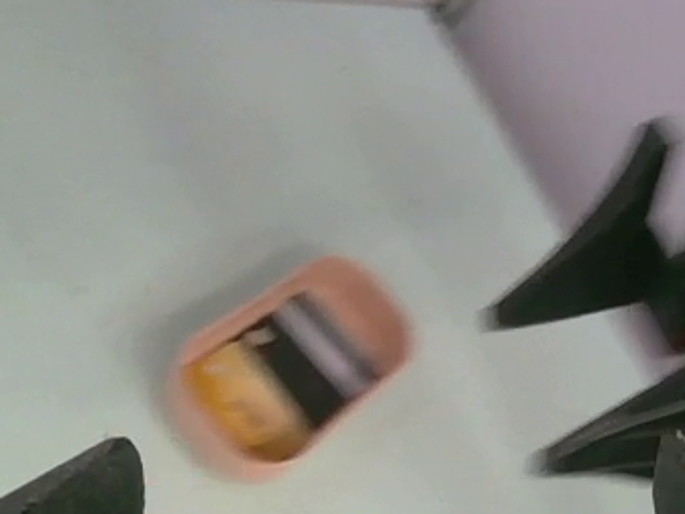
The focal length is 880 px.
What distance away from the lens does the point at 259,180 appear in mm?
715

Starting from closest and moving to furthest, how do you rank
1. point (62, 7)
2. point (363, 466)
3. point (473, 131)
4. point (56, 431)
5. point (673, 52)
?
1. point (56, 431)
2. point (363, 466)
3. point (62, 7)
4. point (673, 52)
5. point (473, 131)

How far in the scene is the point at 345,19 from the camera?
0.899 metres

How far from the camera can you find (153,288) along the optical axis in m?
0.607

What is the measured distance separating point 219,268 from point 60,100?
0.542 feet

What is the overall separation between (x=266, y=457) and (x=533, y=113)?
56.0cm

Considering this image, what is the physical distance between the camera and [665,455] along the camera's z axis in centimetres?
13.7

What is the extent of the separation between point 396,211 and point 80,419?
1.140ft

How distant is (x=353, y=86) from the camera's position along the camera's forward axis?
0.845 meters

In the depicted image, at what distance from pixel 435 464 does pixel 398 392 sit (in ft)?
0.200

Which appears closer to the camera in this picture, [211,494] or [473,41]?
[211,494]

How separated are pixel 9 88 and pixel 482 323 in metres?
0.407

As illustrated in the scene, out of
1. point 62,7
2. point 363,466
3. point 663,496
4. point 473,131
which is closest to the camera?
point 663,496

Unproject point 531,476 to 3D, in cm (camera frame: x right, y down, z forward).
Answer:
(15.1, 17.5, 67.8)

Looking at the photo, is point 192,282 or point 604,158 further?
point 604,158

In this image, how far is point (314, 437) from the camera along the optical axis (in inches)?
22.86

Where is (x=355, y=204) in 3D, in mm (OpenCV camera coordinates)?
(13, -42, 753)

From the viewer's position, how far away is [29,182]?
606 millimetres

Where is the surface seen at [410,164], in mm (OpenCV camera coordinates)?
(65, -84, 822)

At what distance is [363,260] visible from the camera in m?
0.721

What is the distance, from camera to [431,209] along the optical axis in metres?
0.801

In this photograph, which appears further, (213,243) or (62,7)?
(62,7)

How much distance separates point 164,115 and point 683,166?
1.600 feet
